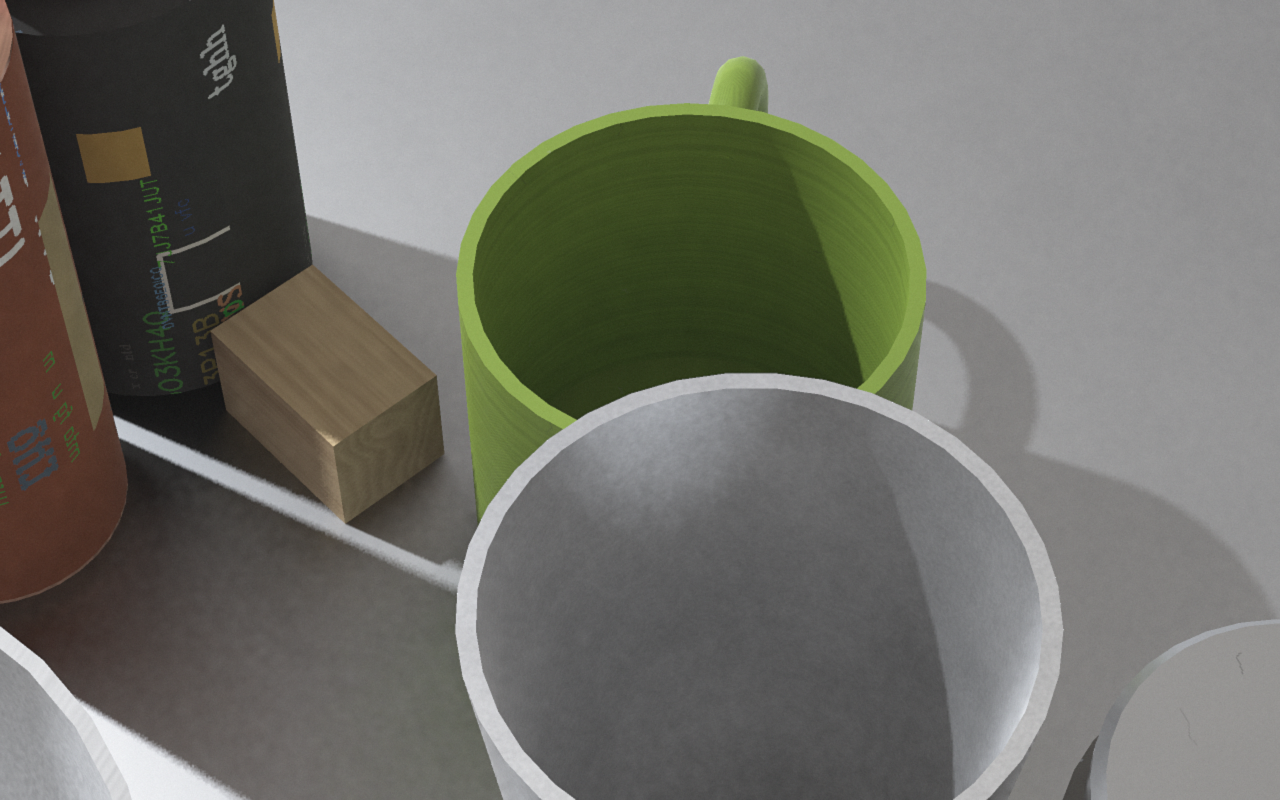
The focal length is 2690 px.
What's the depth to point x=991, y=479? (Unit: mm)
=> about 411 mm
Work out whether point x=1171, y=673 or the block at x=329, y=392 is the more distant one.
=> the block at x=329, y=392
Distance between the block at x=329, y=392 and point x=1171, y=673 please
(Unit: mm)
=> about 204 mm
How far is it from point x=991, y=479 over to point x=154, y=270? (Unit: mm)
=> about 195 mm
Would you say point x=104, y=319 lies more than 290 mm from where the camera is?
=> yes
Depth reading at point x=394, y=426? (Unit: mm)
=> about 538 mm
